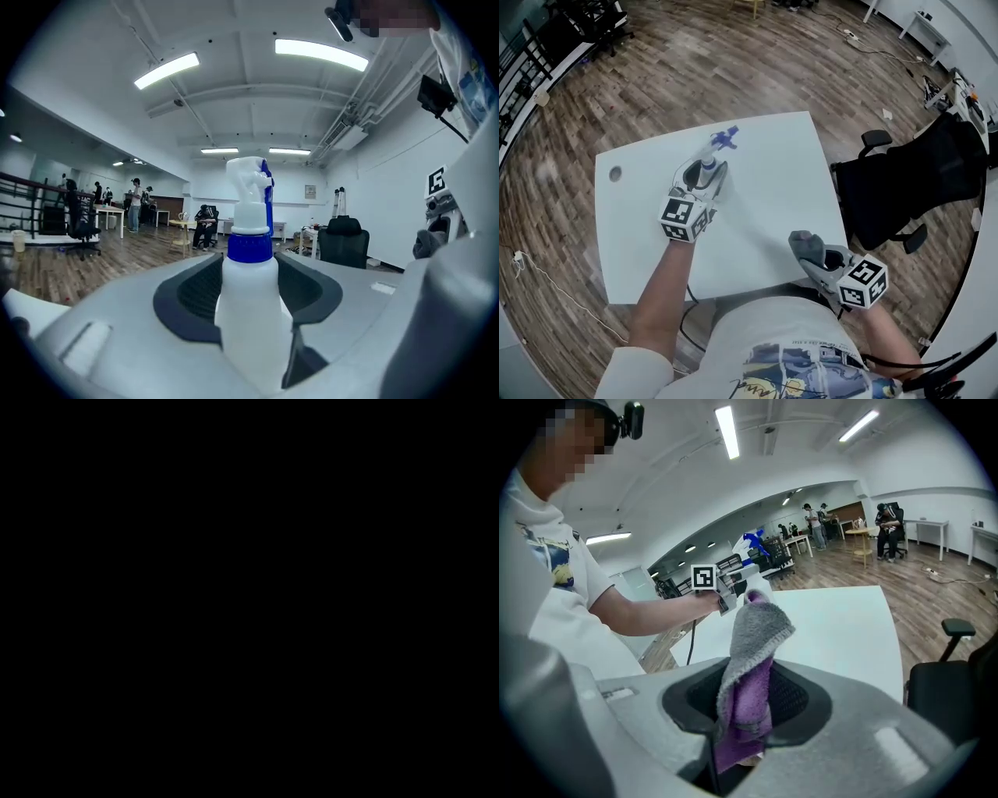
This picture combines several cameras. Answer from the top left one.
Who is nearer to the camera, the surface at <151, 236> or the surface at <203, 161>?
The surface at <151, 236>.

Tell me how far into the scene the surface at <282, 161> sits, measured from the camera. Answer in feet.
About 14.2 ft.

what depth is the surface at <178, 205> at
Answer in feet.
About 16.1 ft.

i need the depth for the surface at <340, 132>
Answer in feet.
About 6.7 ft.

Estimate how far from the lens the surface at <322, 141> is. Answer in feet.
About 8.5 ft.

